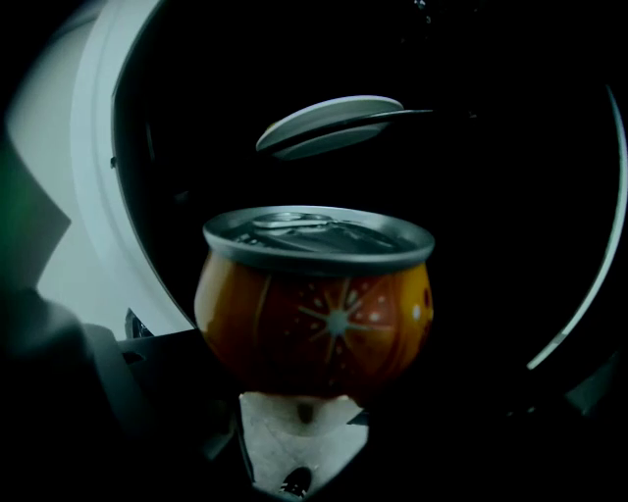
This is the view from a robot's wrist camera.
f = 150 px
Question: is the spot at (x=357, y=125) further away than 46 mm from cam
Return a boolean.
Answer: true

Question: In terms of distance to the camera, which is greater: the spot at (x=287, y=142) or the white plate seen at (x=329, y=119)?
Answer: spot at (x=287, y=142)

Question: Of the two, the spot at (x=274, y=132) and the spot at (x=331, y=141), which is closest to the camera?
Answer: spot at (x=274, y=132)

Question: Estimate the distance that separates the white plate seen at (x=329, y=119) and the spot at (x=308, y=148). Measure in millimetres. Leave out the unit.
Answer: 56

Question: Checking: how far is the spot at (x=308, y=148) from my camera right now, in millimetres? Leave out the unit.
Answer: 153

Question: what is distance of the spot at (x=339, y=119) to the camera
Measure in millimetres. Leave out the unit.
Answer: 100

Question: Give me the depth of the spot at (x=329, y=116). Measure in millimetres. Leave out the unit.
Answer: 99

